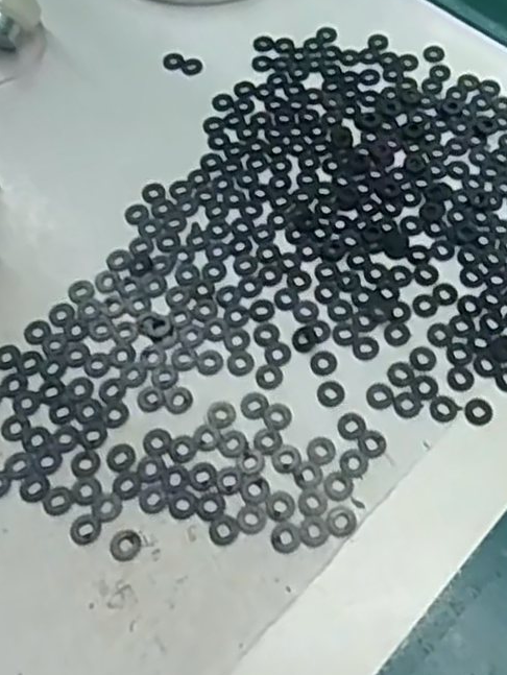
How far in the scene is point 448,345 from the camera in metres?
0.309

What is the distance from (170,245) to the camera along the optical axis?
0.341 metres

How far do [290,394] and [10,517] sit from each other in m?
0.111

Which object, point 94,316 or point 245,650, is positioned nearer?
point 245,650

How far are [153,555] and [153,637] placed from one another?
2.7 centimetres

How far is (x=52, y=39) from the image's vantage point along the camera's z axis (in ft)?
1.330

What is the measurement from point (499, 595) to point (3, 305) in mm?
226

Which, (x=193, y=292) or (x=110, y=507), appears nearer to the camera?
(x=110, y=507)

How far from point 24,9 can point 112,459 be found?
23.6 centimetres

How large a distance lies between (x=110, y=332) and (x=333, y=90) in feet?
0.539

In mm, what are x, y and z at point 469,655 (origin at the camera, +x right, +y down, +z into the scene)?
(73, 105, 261)

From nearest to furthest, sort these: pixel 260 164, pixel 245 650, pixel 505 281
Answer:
1. pixel 245 650
2. pixel 505 281
3. pixel 260 164

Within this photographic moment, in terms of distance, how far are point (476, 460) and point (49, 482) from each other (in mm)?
159

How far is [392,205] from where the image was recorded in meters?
0.340

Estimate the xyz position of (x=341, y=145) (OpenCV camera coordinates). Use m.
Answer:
(0.042, -0.092, 0.357)

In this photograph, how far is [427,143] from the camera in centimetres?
35.3

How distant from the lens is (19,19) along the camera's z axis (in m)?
0.389

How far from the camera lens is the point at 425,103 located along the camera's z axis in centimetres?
36.4

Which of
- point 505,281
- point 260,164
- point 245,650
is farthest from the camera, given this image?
point 260,164

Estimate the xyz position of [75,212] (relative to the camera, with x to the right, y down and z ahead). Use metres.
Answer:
(-0.081, -0.058, 0.356)

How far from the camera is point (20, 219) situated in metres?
0.359

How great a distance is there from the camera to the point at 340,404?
30.1 cm

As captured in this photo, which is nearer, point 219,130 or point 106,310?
point 106,310
